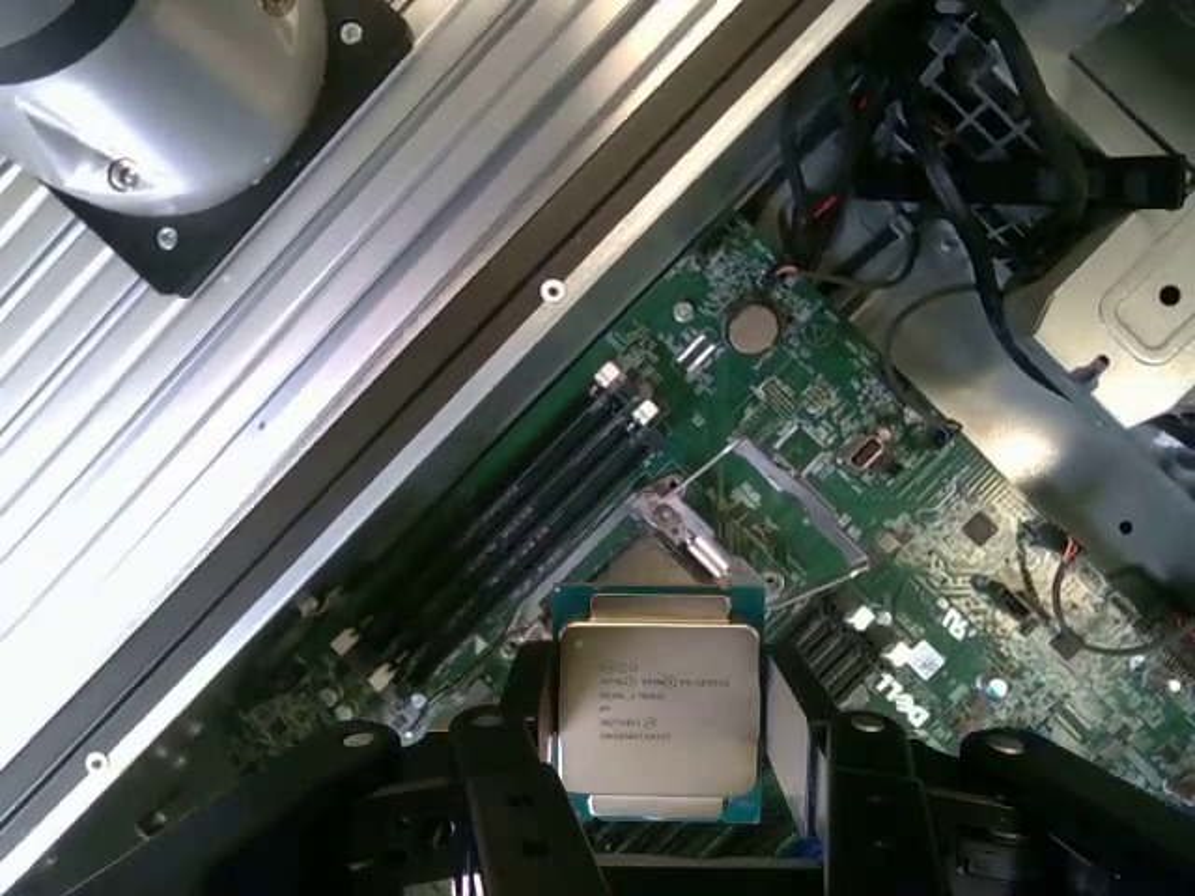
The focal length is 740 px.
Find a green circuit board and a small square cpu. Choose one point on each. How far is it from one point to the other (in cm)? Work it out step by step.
Green circuit board: at (936, 523), depth ≈ 29.3 cm
Small square cpu: at (661, 695), depth ≈ 13.9 cm
Difference in the image plane ≈ 12.5 cm
Depth difference = 29.3 - 13.9 = 15.4 cm
Total distance = √(difference in the image plane² + depth difference²) = √(12.5² + 15.4²) = 19.8 cm
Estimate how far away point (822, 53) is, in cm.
14.5
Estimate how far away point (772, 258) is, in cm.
29.2
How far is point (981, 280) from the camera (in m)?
0.248
